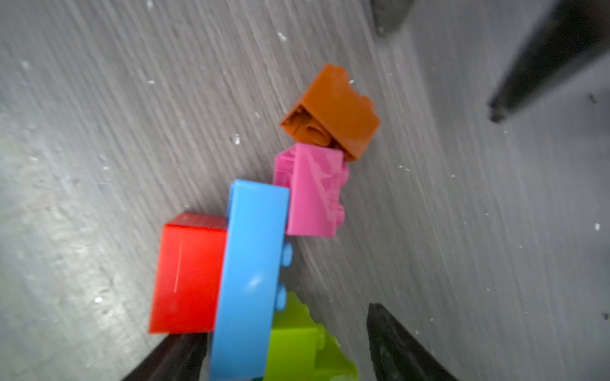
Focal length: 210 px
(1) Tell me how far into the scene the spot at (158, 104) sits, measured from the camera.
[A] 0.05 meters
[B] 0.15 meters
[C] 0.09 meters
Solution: [C] 0.09 meters
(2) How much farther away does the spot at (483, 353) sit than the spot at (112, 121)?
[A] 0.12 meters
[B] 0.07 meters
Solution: [B] 0.07 meters
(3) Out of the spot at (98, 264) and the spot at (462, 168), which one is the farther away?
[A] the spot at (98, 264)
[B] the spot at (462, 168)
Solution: [B] the spot at (462, 168)
